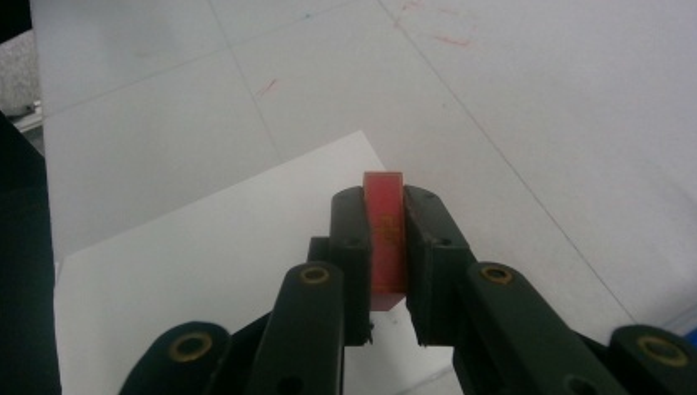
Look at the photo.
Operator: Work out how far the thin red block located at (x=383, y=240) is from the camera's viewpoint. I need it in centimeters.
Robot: 9.4
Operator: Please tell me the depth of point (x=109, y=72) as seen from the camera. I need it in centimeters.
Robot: 20.4
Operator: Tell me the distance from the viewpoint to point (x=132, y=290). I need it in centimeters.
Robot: 14.9
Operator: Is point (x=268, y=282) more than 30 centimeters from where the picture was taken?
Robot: No.
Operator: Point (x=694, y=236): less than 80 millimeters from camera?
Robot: No.
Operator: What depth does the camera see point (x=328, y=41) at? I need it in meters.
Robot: 0.203
